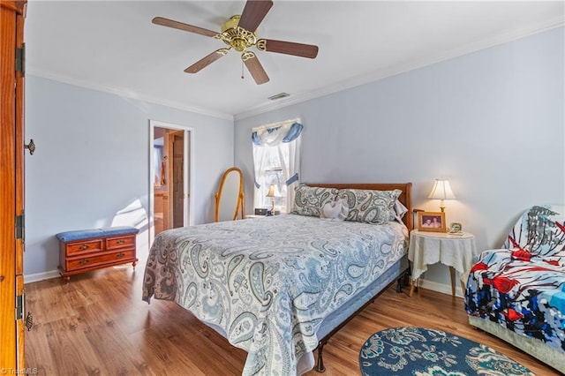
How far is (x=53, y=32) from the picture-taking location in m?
2.36

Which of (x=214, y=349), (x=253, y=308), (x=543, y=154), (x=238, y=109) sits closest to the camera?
(x=253, y=308)

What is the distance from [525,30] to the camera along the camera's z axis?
7.77ft

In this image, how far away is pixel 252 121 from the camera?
4969 mm

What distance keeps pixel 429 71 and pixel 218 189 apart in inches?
153

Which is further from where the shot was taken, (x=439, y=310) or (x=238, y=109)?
(x=238, y=109)

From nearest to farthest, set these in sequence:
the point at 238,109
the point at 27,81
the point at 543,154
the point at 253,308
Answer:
1. the point at 253,308
2. the point at 543,154
3. the point at 27,81
4. the point at 238,109

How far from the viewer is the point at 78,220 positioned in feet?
11.4

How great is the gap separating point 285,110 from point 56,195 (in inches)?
135

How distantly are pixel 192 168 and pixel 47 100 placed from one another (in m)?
2.10

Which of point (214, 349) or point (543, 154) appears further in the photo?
point (543, 154)

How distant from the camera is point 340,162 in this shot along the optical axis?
372cm

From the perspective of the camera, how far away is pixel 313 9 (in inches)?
81.9

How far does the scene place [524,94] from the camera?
240cm

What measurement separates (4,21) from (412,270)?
10.3 feet

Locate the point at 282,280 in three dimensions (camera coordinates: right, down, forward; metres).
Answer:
(0.00, 0.49, 1.38)

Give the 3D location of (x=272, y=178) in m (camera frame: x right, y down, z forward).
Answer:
(-0.18, -0.17, 4.65)

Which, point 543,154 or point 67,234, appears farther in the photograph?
point 67,234

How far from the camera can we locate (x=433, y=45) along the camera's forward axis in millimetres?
2656

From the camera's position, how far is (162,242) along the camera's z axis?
2258mm

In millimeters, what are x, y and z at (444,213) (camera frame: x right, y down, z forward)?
(1679, 261, 2699)

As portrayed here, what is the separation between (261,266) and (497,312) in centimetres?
179

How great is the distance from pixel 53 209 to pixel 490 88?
16.9ft
